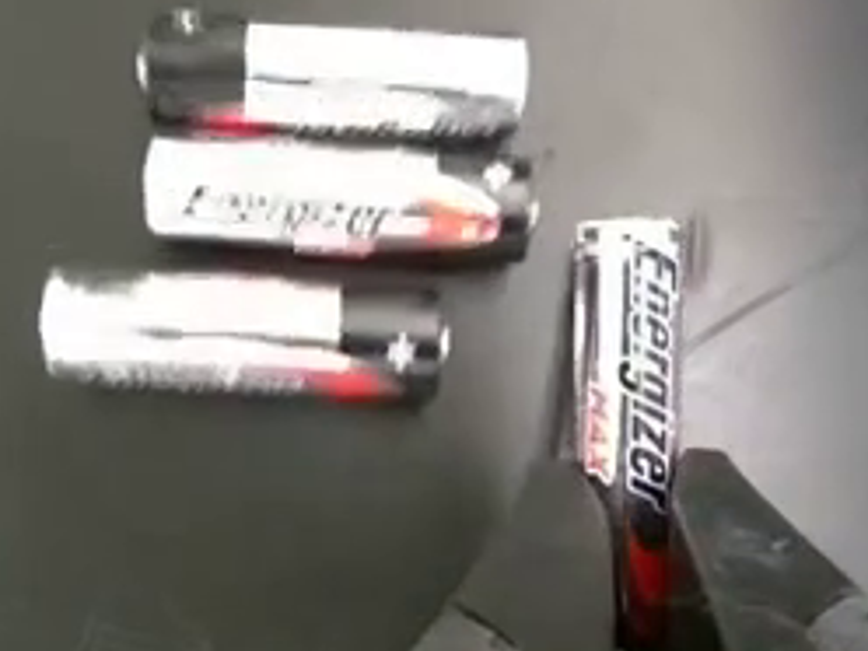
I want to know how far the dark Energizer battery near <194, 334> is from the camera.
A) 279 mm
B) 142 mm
B)
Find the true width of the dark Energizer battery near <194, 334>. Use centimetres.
1.5 cm
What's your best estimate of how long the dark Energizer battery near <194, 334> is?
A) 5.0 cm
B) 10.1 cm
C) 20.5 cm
A)
